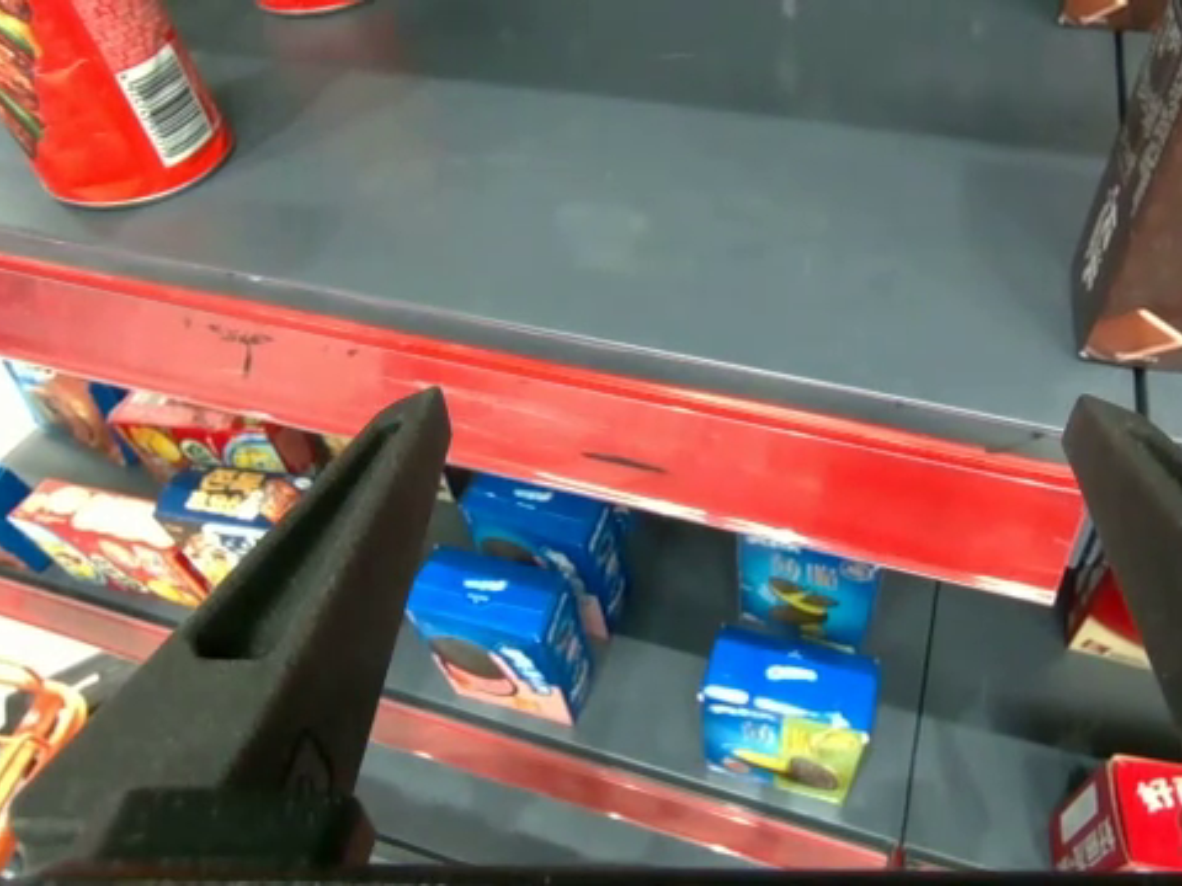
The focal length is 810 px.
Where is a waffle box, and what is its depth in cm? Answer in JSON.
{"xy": [789, 697], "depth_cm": 44.2}
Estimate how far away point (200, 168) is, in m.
0.303
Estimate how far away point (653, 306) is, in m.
0.249
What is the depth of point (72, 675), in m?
0.784
